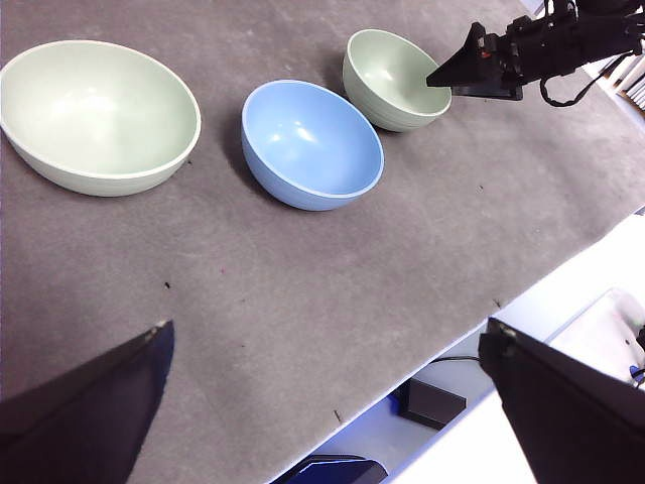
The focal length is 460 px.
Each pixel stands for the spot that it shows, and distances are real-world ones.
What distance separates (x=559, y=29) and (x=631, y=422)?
48.1 cm

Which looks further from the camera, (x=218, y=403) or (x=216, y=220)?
(x=216, y=220)

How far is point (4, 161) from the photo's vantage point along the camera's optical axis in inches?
13.63

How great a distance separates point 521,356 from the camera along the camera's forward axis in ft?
0.318

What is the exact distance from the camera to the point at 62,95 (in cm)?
36.7

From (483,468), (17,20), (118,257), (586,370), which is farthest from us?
(17,20)

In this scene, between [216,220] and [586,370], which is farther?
[216,220]

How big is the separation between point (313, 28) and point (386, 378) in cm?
46.5

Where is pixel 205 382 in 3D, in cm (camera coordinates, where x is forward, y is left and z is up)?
(31.8, 8.6, -9.7)

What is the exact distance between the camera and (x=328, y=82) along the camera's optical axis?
0.561 metres

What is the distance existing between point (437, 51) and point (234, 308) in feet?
1.820

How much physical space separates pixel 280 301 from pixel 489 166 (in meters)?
0.370

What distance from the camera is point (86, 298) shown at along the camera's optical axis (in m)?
0.316

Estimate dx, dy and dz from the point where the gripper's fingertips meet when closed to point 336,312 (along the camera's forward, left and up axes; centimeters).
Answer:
(25.8, -0.5, -3.3)

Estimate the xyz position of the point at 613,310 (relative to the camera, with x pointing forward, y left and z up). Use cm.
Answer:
(58.6, -36.1, -8.6)

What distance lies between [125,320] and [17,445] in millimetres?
278

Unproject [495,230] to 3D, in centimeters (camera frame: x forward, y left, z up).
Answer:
(53.7, -19.4, 1.4)

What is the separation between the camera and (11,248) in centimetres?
31.4

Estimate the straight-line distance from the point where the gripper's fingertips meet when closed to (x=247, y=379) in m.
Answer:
0.219

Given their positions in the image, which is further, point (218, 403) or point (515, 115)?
point (515, 115)

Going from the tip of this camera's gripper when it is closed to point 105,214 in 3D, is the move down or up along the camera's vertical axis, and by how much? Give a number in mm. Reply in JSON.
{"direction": "up", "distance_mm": 49}

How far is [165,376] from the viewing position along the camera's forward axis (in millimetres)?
105

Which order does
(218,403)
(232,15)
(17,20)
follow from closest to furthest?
(218,403) → (17,20) → (232,15)

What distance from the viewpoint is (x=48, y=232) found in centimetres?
33.0

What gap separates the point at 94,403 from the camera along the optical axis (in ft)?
0.258

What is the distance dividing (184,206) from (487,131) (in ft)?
1.476

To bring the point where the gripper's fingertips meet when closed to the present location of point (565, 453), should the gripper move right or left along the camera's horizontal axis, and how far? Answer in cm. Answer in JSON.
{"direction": "right", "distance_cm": 4.1}
